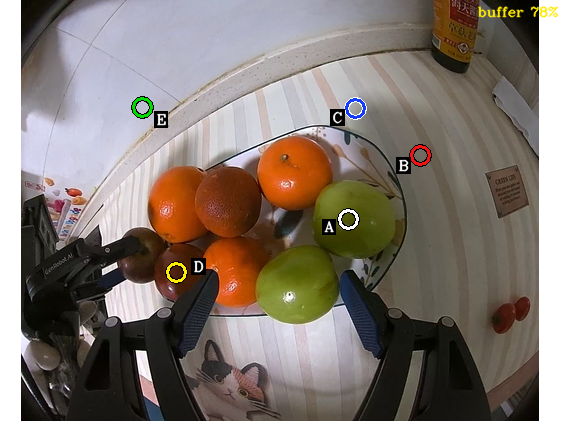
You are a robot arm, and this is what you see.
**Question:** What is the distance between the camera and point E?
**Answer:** 221 millimetres or so.

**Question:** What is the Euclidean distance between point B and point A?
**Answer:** They're about 119 millimetres apart.

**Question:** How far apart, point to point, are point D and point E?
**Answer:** Straight line: 258 millimetres.

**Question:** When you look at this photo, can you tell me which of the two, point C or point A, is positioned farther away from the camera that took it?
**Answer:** Probably point C.

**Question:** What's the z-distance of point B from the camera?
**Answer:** Estimated at 150 millimetres.

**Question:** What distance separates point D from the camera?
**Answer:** 161 millimetres from the camera.

